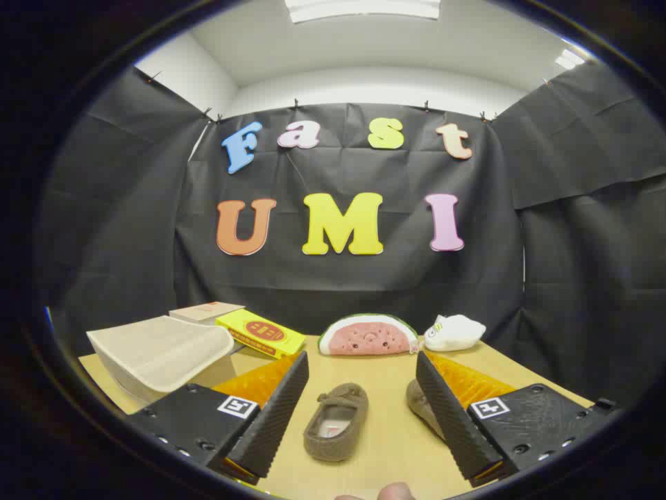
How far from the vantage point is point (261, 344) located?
564 mm

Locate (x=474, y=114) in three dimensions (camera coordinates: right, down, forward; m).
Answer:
(0.837, -1.007, 0.937)

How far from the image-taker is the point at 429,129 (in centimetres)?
97.2

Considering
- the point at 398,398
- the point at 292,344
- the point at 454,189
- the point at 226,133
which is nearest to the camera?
the point at 398,398

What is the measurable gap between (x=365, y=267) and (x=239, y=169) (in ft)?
2.980

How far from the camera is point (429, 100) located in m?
0.994

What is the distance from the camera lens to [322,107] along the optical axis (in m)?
1.047

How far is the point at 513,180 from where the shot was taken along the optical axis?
827 millimetres

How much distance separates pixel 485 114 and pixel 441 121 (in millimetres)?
392

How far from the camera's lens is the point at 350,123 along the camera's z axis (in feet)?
3.331

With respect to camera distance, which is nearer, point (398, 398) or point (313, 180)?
point (398, 398)

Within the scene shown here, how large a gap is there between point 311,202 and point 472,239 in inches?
30.54

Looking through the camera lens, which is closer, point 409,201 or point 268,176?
point 409,201

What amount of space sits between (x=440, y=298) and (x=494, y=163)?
35.02 inches

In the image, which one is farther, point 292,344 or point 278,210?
point 278,210

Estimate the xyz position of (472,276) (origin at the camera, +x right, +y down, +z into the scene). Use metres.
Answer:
(0.629, 0.141, 0.874)

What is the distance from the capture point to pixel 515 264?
2.624ft

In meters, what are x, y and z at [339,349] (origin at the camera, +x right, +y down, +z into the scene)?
(0.009, 0.335, 0.600)

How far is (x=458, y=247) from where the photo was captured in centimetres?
89.0

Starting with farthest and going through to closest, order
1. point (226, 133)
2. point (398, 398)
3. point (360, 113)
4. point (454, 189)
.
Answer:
point (226, 133) > point (360, 113) > point (454, 189) > point (398, 398)

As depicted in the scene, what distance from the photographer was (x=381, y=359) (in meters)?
0.588

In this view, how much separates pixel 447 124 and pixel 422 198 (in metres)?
0.597

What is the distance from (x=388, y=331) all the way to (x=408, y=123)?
116.5 centimetres
